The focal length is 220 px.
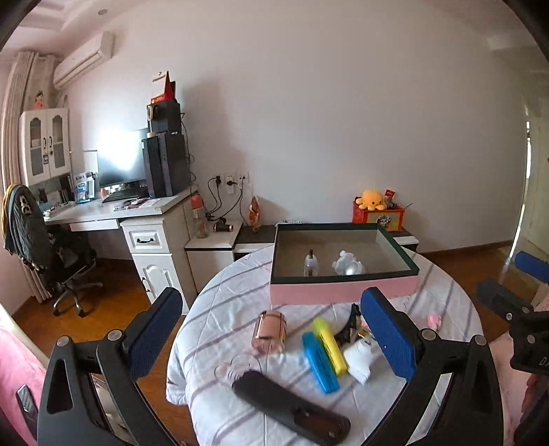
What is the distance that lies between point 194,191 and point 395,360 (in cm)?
146.4

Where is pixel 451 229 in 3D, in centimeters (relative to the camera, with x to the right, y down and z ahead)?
(167.3, 5.4, 153.1)

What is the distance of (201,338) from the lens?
0.281 metres

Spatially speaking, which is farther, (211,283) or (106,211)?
(106,211)

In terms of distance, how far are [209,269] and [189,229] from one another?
0.276m

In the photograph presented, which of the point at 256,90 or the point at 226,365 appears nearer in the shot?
the point at 226,365

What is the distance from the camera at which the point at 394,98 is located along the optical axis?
1.197 metres

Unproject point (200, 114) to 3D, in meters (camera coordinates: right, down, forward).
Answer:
(-0.494, -0.740, 1.273)

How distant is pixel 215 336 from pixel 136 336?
26.2 cm

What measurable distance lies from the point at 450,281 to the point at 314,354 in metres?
0.358

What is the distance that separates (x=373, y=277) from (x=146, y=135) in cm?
150.1

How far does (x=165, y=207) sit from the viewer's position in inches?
38.73

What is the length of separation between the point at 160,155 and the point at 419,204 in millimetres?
1870

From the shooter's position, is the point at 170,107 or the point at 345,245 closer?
the point at 345,245

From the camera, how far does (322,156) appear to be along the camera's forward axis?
1364mm

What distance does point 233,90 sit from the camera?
1.218 meters

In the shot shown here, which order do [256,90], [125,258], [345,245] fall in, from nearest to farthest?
[345,245] < [256,90] < [125,258]

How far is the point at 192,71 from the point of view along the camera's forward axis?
3.807 ft

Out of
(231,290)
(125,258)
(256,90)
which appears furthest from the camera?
(125,258)

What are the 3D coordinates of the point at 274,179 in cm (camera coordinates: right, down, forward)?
(0.0, -28.8, 142.4)

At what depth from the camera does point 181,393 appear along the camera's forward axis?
0.928ft

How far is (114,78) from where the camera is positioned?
3.682ft

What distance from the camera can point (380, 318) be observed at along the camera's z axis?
0.270 ft
